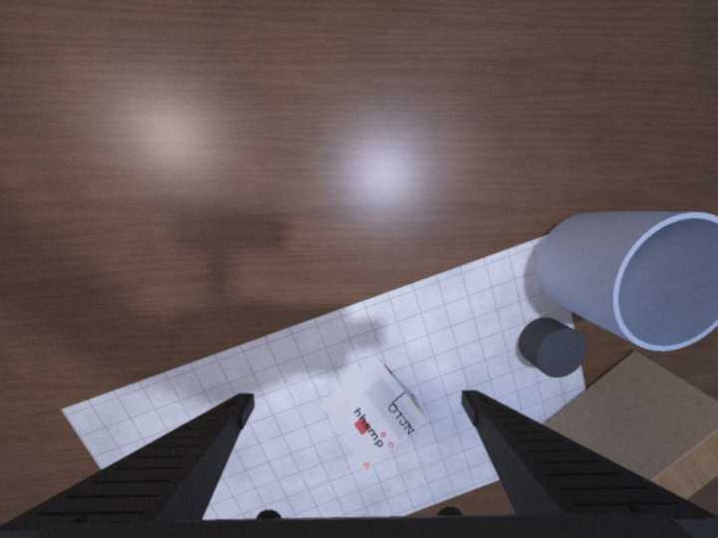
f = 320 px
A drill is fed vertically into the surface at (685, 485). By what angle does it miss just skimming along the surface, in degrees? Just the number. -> 90
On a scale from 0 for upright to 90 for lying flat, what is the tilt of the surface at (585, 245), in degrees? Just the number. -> 2
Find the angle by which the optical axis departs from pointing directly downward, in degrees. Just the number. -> 14
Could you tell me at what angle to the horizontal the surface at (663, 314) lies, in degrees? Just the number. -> 88
